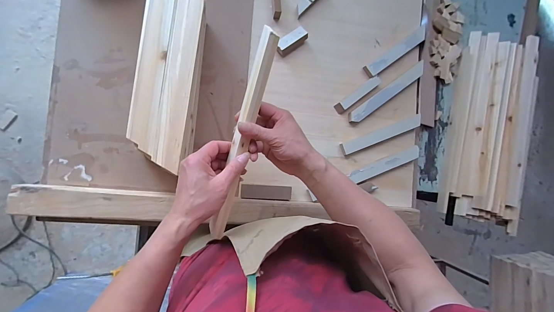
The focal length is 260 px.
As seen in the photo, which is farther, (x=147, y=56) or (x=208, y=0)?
(x=208, y=0)

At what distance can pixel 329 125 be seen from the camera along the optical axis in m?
0.608

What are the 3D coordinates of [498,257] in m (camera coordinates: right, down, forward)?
(0.705, 0.324, 0.821)

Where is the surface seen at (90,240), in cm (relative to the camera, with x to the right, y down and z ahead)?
(-95.2, 43.1, 131.1)

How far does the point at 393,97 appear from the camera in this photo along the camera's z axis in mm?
634

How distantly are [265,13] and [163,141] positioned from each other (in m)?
0.373

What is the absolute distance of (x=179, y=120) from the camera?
473 millimetres

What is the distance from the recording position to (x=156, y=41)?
47.9 cm

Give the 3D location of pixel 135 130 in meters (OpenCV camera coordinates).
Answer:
(-0.260, -0.046, 0.473)

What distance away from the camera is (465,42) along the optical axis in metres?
0.721

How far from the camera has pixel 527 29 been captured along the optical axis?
2.552 feet

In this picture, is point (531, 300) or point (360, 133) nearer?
point (360, 133)

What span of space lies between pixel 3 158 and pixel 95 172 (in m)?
1.170

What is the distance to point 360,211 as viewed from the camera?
410 mm

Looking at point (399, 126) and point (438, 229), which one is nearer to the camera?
point (399, 126)

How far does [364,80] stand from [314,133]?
179 millimetres

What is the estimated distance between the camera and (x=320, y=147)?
60.8 cm

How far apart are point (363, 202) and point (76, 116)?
0.593 metres

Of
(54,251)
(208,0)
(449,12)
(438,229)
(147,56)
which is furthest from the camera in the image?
(438,229)

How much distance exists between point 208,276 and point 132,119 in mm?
310

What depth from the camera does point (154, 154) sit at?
470 mm

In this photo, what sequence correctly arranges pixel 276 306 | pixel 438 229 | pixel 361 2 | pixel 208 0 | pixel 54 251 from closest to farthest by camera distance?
pixel 276 306 → pixel 208 0 → pixel 361 2 → pixel 54 251 → pixel 438 229

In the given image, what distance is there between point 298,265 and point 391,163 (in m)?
0.389
